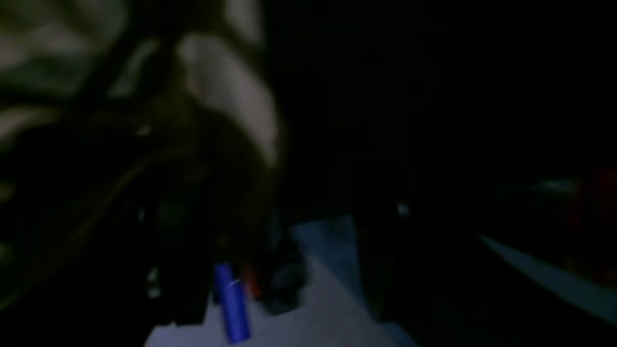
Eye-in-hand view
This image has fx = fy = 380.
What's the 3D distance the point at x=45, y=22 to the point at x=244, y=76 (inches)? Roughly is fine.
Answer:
3
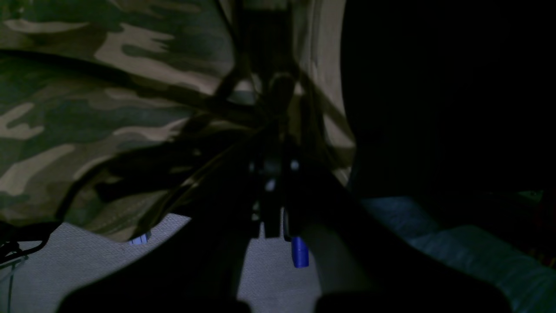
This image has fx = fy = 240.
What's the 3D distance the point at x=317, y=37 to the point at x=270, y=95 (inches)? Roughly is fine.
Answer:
2
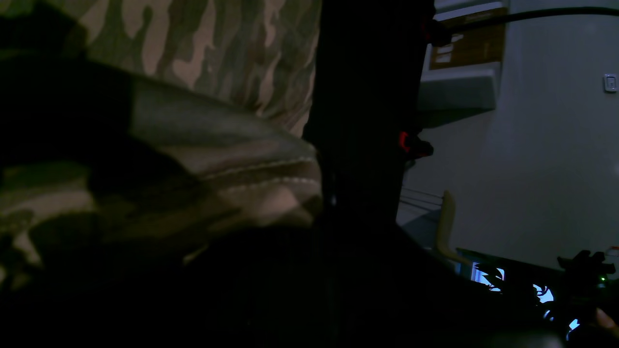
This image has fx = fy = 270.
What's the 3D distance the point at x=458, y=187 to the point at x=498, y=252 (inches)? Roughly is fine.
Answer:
18
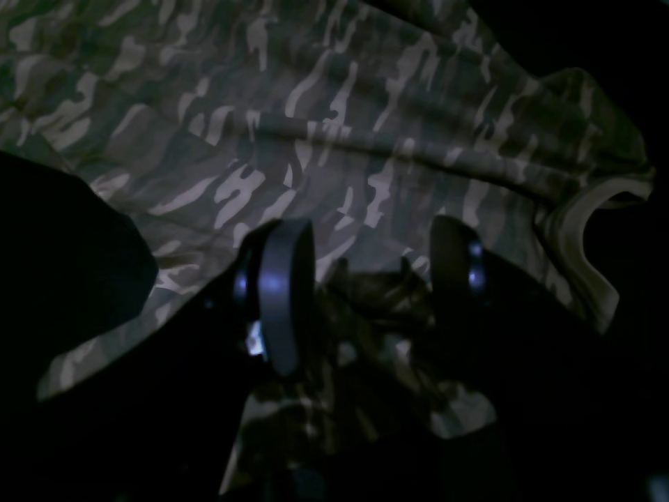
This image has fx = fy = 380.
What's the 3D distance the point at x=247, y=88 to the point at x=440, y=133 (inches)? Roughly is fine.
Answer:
7
